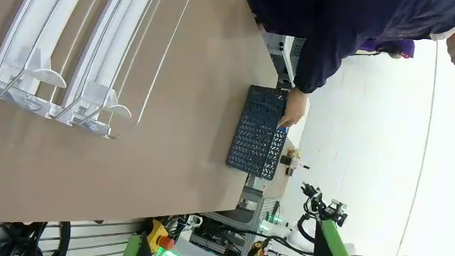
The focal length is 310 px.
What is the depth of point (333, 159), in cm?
429.6
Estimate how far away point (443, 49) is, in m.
3.959
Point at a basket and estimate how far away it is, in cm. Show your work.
Location: (258, 141)
Endpoints: (248, 173), (275, 90)
Span in pixels = sqrt((275 - 248)^2 + (173 - 90)^2) = 87 px
Actual span ≈ 26.4 cm
Depth = focal length * actual span / span in pixels = 310 * 26.4 / 87 = 94.1 cm
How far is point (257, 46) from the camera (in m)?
0.932
